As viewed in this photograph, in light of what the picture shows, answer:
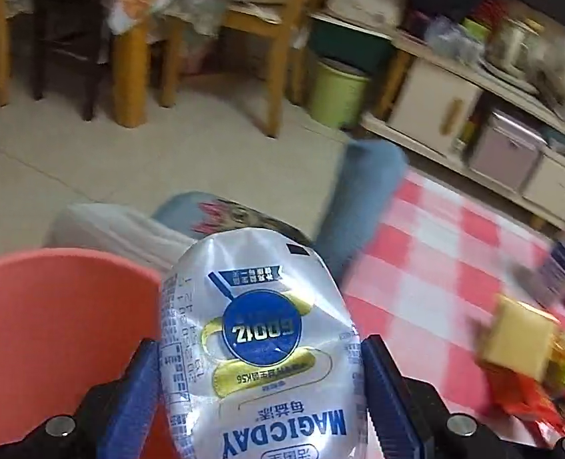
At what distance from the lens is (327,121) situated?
61.91 inches

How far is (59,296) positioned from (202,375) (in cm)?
17.3

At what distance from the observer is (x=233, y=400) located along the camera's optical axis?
96mm

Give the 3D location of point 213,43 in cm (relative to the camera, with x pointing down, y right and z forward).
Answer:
(-82.6, -29.9, 166.5)

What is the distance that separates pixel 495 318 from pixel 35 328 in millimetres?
349

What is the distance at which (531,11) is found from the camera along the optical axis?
47.35 inches

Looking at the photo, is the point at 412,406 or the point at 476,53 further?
the point at 476,53

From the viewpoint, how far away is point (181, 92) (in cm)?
154.5

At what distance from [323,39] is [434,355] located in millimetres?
1389

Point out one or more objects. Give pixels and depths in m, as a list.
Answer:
- white milk pouch (264, 399): 0.096 m

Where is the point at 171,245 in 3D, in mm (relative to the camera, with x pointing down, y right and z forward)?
(11, -82, 296)

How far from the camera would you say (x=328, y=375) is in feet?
0.331

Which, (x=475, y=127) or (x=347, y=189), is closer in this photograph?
(x=347, y=189)

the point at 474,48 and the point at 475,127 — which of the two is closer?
the point at 474,48

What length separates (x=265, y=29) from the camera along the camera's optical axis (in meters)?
1.181

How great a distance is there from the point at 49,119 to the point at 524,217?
1.815m

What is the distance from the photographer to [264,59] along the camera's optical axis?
5.734 feet

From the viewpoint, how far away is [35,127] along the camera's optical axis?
1197mm
